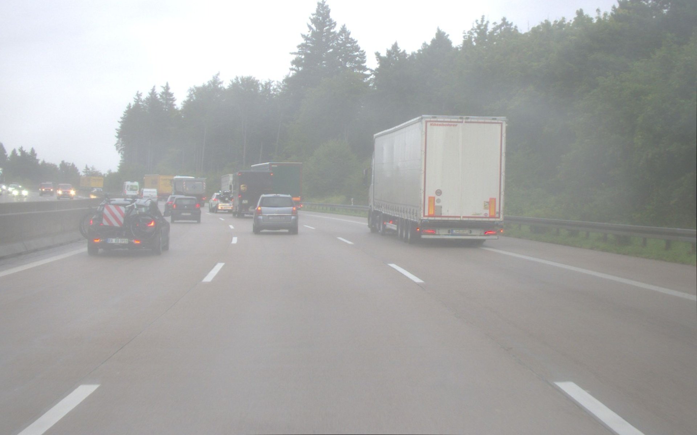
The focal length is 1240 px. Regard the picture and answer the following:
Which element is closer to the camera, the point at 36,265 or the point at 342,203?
the point at 36,265

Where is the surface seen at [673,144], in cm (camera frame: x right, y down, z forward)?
(1162, -242, 4416)

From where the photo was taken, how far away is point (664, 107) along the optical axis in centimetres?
4468

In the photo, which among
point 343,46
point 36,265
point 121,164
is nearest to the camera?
point 36,265

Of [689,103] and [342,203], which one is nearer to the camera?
[342,203]

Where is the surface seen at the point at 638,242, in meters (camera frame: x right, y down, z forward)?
(8.60, 0.87, 36.58)

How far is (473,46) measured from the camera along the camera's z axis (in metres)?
36.2

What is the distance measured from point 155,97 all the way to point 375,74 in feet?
32.2

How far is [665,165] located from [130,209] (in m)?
23.5

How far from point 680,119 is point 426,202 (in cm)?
1296

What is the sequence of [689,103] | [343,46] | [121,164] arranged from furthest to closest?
[689,103] → [343,46] → [121,164]

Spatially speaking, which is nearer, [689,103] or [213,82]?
[213,82]

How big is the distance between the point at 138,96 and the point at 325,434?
2126 centimetres

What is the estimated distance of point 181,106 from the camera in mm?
28542

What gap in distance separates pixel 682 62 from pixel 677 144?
5.55 metres

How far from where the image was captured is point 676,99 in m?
47.3

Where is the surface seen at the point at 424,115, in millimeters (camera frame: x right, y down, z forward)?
(2313, -2861, 36663)

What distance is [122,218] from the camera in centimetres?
2850

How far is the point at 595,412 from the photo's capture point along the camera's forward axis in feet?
29.5

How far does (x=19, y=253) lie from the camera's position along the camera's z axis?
28.1 metres

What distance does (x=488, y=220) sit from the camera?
1442 inches

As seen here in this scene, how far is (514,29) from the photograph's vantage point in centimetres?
3623

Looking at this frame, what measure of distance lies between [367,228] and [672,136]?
13829 mm
